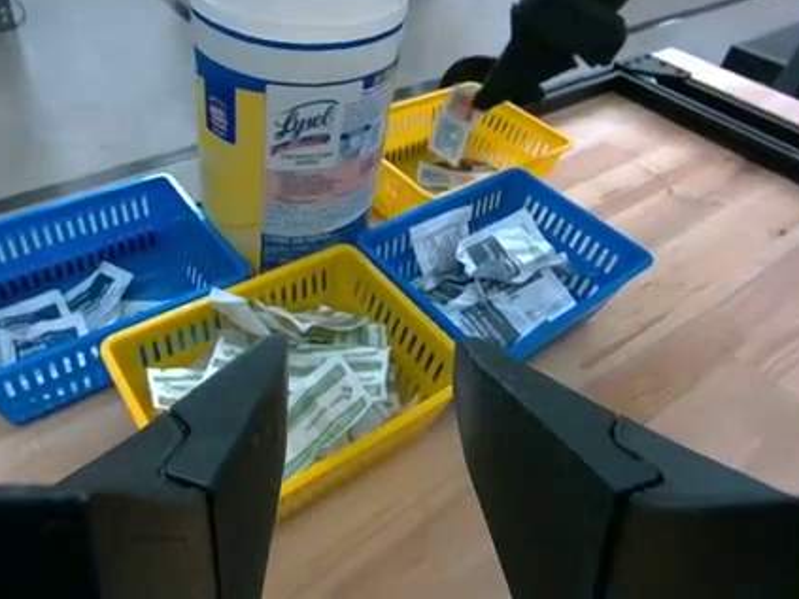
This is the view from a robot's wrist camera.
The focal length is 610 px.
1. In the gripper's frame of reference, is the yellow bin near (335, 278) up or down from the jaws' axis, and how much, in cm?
7.7 down
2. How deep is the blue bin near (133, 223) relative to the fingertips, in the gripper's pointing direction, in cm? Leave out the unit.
29.3
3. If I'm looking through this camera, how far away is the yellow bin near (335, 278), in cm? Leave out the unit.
36.5
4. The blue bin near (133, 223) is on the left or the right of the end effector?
left
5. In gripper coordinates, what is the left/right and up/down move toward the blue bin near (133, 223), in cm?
13.3 left and 5.8 down
